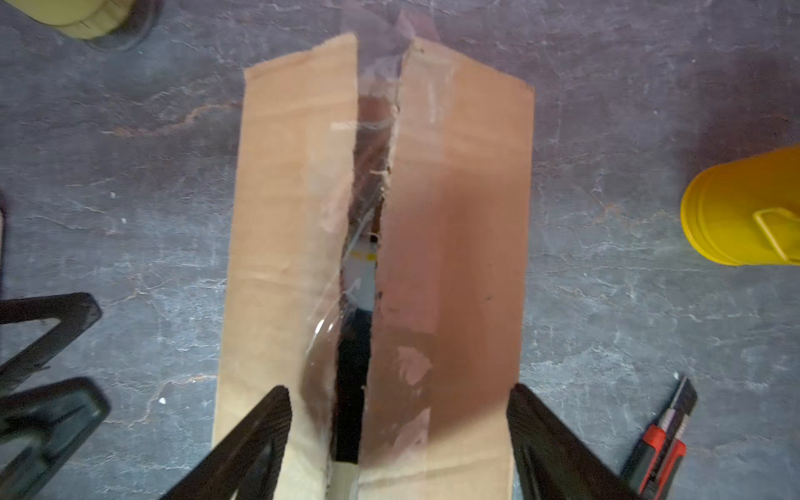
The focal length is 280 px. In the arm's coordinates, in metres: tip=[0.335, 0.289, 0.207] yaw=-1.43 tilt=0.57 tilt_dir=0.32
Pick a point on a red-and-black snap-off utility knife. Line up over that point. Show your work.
Red-and-black snap-off utility knife: at (651, 467)
Where the gripper would land: (391, 403)
Offset right in the picture ≈ 0.213 m
Offset up in the picture ≈ -0.125 m
Picture right, in the arm's axes = (cos(yaw), sin(yaw)) = (cos(-1.43), sin(-1.43)) = (0.140, -0.990)
Picture up, in the arm's axes = (-sin(yaw), cos(yaw)) = (0.990, 0.140)
Move = offset right × picture right + offset up × picture up = 0.213 × (0.140, -0.990) + (-0.125) × (0.990, 0.140) = (-0.094, -0.228) m
Target = tip + move = (0.335, 0.289) + (-0.094, -0.228) = (0.241, 0.061) m
Distance to move = √((-0.094)² + (-0.228)²) = 0.247 m
Lined up already (within 0.02 m)? 0.247 ≥ 0.02, so no
